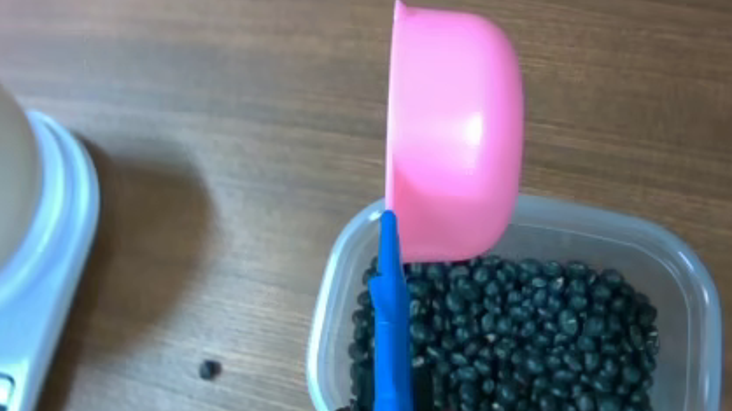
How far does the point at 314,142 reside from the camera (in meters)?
0.36

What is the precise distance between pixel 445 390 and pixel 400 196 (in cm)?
14.8

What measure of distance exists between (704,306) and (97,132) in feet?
1.23

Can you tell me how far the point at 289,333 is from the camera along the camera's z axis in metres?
0.32

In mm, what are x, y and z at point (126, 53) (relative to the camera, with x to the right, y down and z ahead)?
(-168, -107, 414)

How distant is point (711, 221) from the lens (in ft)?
0.95

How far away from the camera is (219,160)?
1.204 feet

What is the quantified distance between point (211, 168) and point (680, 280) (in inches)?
10.74

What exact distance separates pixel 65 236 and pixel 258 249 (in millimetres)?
113

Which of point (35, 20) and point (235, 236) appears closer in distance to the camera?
point (235, 236)

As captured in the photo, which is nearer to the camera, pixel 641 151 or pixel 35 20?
pixel 641 151

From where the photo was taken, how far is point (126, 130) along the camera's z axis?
1.282 feet

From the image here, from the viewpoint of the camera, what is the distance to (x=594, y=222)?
0.760 ft

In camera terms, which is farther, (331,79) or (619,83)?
(331,79)

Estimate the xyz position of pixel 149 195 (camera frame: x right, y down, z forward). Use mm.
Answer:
(-136, -6, 369)

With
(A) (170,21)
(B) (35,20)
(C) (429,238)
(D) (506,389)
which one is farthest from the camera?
(B) (35,20)

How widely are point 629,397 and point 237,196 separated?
244mm

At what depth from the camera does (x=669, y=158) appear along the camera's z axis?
0.30 meters

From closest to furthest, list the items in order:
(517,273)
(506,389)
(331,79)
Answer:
(506,389), (517,273), (331,79)

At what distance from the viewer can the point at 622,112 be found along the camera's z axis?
1.051 feet

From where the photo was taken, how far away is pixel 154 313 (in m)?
0.34

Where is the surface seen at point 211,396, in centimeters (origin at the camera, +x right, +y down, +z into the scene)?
(-8.5, 10.6, 31.5)

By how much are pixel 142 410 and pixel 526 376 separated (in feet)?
0.70
